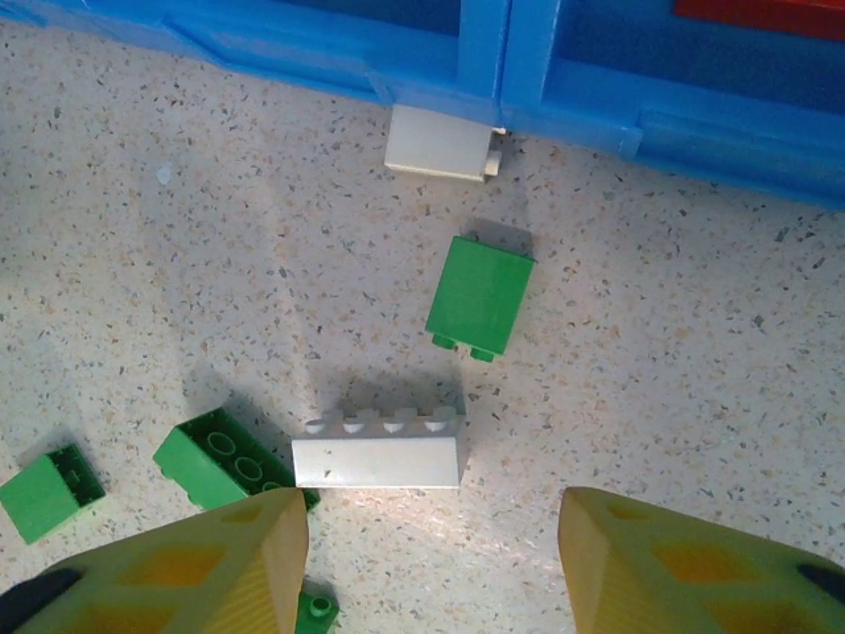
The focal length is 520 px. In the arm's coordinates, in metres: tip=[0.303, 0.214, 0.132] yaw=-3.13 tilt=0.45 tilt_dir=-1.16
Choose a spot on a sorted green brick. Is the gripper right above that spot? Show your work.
Sorted green brick: pixel (209, 455)
Going straight down, the gripper lands at: (485, 393)
Offset right in the image: about -0.108 m
Offset up in the image: about -0.023 m
Image right, in the arm's axes = (cos(yaw), sin(yaw)) = (cos(-3.13), sin(-3.13)) = (-1.000, -0.012)
Image up, in the arm's axes = (-sin(yaw), cos(yaw)) = (0.012, -1.000)
Move = offset right * image right + offset up * image up = -0.108 * (-1.000, -0.012) + (-0.023) * (0.012, -1.000) = (0.108, 0.024) m
New position = tip + move = (0.303, 0.214) + (0.108, 0.024) = (0.411, 0.238) m
Length of the move = sqrt(0.108^2 + 0.024^2) = 0.111 m
Lined up (within 0.02 m)? 0.111 >= 0.02, so no
